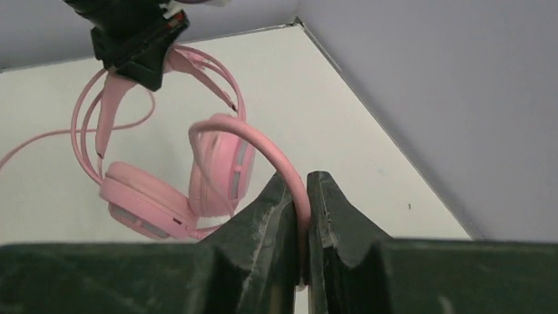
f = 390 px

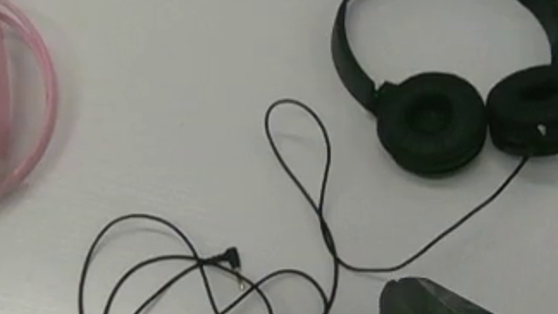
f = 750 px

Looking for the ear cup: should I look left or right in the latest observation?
right
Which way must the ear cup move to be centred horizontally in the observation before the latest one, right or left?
right
